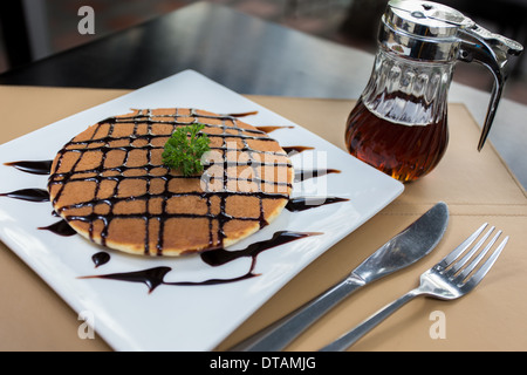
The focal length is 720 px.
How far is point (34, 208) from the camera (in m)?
0.401
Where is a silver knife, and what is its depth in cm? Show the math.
Position in the image: (356, 279)
Endpoints: (230, 349), (447, 216)
Size in the image = √((447 − 230)² + (349 − 216)²) = 255 px
Physical size ≈ 14.2 cm
Distance from the camera = focal length × physical size / size in the image = 720 × 14.2 / 255 = 40.1 cm
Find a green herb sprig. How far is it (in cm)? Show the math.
Position in the image: (186, 149)
Endpoints: (176, 169), (199, 123)
Size in the image = √((199 − 176)² + (169 − 123)²) = 51 px
Physical size ≈ 3.0 cm
Distance from the camera = focal length × physical size / size in the image = 720 × 3.0 / 51 = 42.4 cm
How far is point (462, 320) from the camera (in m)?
0.380
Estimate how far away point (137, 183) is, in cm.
41.9
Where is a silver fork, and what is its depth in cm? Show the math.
Position in the image: (436, 284)
Endpoints: (321, 349), (506, 237)
Size in the image = √((506 − 321)² + (349 − 237)²) = 216 px
Physical size ≈ 12.0 cm
Distance from the camera = focal length × physical size / size in the image = 720 × 12.0 / 216 = 40.0 cm
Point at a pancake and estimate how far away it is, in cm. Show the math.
Position in the image: (161, 195)
Endpoints: (48, 185), (292, 181)
Size in the image = √((292 − 48)² + (185 − 181)²) = 244 px
Physical size ≈ 14.3 cm
Distance from the camera = focal length × physical size / size in the image = 720 × 14.3 / 244 = 42.2 cm
